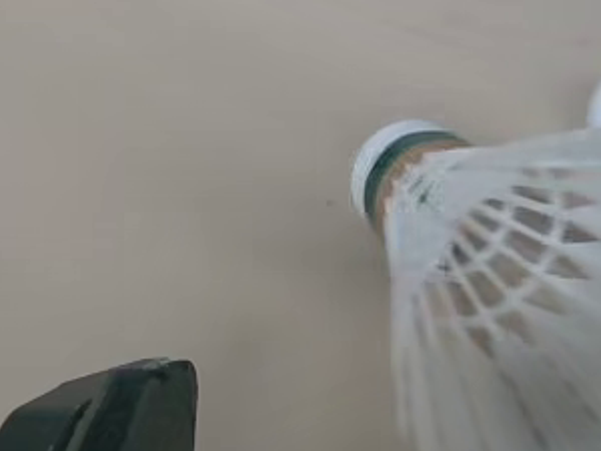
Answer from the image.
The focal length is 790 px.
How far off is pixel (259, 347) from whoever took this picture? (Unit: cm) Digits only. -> 14.1
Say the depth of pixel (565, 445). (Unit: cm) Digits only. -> 11.9
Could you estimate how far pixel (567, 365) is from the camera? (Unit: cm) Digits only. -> 12.2
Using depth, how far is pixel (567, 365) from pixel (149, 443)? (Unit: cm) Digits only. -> 7.3
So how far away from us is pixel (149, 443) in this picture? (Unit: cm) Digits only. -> 7.8
